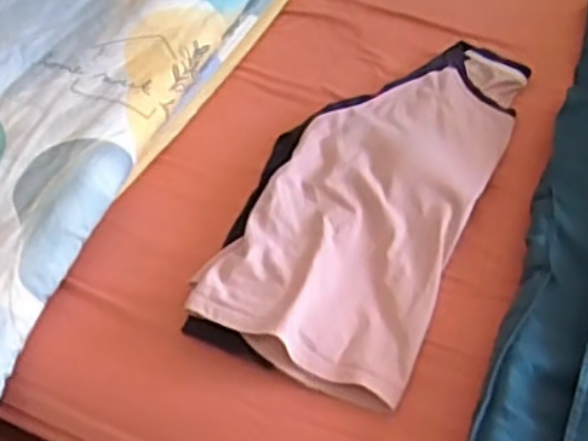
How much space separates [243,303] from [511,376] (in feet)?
0.903

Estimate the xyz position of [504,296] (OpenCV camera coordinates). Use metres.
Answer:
(0.226, 0.081, 0.892)

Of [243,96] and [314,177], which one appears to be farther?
[243,96]

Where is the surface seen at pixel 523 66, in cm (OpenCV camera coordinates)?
(30.3, -20.4, 110.7)

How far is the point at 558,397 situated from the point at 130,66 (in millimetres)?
629

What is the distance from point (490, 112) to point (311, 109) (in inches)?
9.16

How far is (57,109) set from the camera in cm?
100.3

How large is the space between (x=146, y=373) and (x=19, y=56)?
0.443m

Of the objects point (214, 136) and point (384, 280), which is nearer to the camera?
point (384, 280)

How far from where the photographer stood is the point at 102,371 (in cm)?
88.4

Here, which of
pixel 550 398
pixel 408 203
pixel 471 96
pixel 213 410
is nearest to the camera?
pixel 550 398

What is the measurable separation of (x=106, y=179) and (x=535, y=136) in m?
0.518

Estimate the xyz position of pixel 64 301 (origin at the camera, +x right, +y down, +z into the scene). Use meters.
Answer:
(-0.248, 0.088, 0.922)

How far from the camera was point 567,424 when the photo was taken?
740 mm

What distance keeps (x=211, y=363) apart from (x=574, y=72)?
622 millimetres

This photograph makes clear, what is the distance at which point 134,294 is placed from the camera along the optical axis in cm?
91.8

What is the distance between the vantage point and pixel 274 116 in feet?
3.638

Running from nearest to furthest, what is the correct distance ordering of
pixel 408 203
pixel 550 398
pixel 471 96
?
pixel 550 398
pixel 408 203
pixel 471 96

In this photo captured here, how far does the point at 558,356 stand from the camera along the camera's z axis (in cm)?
77.8

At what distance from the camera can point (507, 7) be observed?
121.6 centimetres

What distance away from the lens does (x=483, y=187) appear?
983 millimetres

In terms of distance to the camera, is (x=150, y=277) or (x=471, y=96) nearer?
(x=150, y=277)

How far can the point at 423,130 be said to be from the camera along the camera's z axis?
1.030 meters
